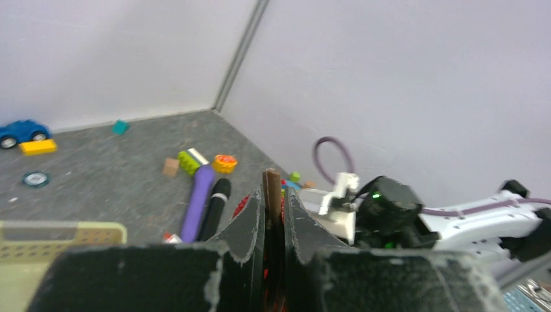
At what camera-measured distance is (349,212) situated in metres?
0.31

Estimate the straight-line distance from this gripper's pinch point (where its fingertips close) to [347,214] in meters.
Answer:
0.19

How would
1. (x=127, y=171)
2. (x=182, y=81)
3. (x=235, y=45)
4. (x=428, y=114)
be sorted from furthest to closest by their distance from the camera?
(x=235, y=45), (x=182, y=81), (x=428, y=114), (x=127, y=171)

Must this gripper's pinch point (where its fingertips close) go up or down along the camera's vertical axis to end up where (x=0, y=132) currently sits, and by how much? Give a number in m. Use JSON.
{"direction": "up", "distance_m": 0.066}

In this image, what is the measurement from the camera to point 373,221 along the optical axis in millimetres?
357

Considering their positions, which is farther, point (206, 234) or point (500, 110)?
point (500, 110)

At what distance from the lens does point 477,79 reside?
658 mm

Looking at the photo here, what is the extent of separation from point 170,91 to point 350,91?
0.54 m

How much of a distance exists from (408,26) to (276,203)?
757 millimetres

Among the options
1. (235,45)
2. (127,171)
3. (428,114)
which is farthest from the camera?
(235,45)

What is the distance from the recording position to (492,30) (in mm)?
623

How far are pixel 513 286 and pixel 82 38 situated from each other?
1.16 metres

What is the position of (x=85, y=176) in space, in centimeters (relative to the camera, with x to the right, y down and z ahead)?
(-39.9, 4.0, 57.0)

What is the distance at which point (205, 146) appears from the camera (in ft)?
2.76

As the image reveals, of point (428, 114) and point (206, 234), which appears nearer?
point (206, 234)

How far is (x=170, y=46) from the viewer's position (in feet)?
2.43

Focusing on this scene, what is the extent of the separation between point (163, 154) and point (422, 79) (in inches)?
27.35

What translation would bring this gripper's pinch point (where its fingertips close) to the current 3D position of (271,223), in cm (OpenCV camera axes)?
(-0.1, 0.4, -5.6)

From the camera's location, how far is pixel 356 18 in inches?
29.92

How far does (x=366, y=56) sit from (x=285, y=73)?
259 millimetres

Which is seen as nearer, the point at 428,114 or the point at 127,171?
the point at 127,171

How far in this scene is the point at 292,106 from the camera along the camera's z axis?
922 mm

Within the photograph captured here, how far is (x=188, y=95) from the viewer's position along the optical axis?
924mm

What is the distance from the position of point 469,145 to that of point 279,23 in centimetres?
64.3

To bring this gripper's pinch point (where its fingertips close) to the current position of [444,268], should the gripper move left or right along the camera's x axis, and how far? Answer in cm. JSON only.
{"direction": "right", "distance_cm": 2.1}

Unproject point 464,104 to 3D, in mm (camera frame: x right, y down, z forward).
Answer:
(452, -129, 682)

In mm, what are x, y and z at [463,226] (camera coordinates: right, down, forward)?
(275, 104, 417)
